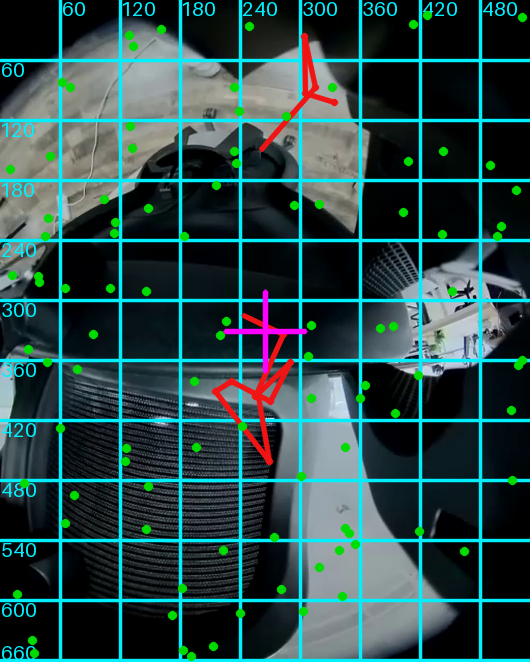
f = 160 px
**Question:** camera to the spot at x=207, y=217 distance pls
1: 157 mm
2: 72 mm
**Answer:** 1

